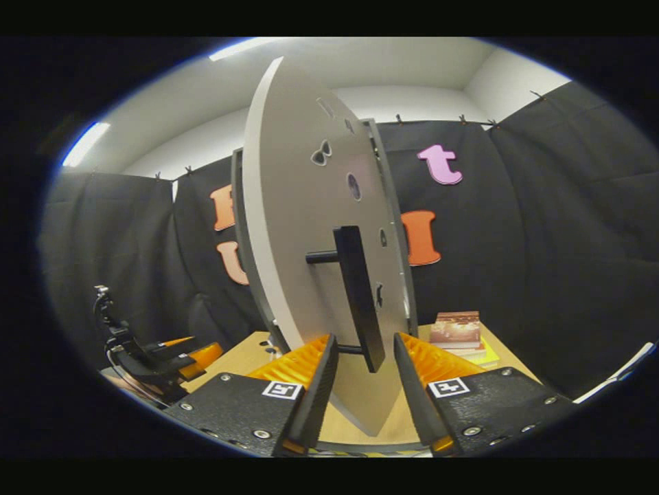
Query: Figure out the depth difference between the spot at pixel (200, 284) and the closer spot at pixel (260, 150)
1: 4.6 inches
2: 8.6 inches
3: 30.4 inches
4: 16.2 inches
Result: 3
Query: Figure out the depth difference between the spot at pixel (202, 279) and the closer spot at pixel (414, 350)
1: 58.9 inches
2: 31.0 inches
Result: 2
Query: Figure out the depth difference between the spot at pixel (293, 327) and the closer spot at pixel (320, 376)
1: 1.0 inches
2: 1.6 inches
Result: 2
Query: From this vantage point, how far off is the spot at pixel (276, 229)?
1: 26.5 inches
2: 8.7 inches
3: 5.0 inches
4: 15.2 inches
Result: 3
